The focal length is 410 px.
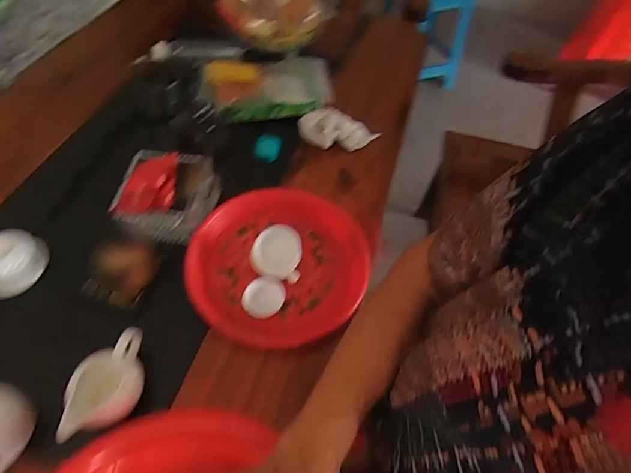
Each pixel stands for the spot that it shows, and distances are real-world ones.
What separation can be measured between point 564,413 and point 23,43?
5.003 ft

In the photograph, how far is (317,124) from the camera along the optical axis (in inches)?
28.90

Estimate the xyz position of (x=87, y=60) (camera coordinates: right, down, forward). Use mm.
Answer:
(-611, -473, 1096)

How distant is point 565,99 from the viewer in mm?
1149

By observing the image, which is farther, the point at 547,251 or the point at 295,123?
the point at 295,123

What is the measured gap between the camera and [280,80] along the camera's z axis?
33.41 inches

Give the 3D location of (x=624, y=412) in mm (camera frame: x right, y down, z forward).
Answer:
(127, 72, 168)

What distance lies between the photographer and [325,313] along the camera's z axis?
1.865 feet

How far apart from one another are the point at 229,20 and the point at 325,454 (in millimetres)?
805

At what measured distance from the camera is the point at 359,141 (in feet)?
2.482

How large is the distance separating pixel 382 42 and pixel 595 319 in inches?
38.69

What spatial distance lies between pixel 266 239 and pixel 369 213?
0.188 meters

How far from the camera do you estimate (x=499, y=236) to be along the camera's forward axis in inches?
10.13

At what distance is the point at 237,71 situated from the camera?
83.4 cm

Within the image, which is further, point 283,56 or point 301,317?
point 283,56

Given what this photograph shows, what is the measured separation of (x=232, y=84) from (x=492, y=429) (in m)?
0.784

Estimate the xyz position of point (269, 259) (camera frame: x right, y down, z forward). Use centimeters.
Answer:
(-6.2, 3.1, 55.8)

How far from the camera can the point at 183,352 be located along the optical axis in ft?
2.127

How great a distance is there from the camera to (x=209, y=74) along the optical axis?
805 millimetres

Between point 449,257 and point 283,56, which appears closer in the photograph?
point 449,257

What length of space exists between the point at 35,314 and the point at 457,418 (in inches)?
23.53

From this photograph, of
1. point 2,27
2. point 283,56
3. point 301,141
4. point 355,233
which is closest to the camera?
point 355,233

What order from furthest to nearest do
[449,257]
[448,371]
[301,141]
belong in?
[301,141] → [449,257] → [448,371]
